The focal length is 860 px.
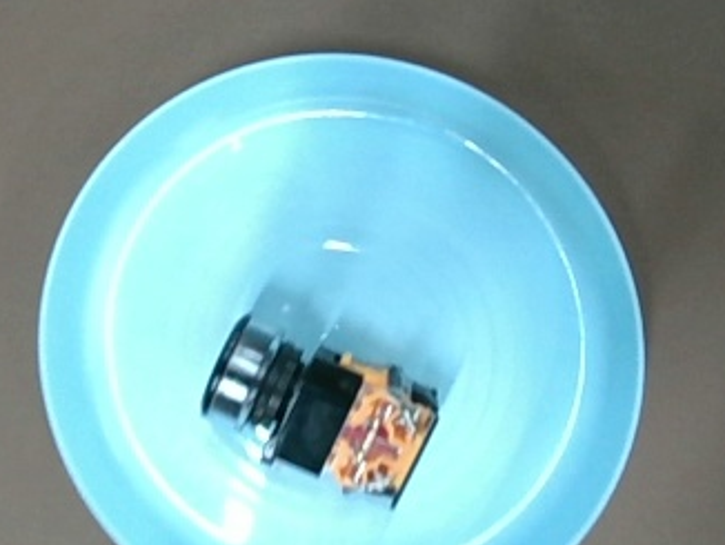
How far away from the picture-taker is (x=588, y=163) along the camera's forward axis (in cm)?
26.4

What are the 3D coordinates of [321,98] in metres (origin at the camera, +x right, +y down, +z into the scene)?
(-0.012, -0.051, 0.261)

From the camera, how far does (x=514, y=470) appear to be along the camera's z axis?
0.27 meters

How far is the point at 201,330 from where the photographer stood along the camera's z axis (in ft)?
0.91

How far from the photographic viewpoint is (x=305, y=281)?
0.892ft

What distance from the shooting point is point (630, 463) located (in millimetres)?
274

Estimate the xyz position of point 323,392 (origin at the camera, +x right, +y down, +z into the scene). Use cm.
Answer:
(-1.1, 3.5, 24.8)

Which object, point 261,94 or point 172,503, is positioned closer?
point 261,94

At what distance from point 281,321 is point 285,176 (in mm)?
45

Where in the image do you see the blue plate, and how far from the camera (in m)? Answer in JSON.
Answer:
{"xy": [81, 316], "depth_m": 0.274}

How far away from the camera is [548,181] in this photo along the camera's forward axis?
0.26 meters

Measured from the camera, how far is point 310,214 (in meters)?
0.27

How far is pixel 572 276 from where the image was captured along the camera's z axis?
261mm

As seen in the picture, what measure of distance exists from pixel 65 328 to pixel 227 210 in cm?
6.5

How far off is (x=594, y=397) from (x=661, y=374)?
2.5 cm

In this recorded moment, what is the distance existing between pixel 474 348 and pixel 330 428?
54mm

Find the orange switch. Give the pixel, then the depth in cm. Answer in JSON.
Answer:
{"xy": [321, 410], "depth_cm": 24.7}
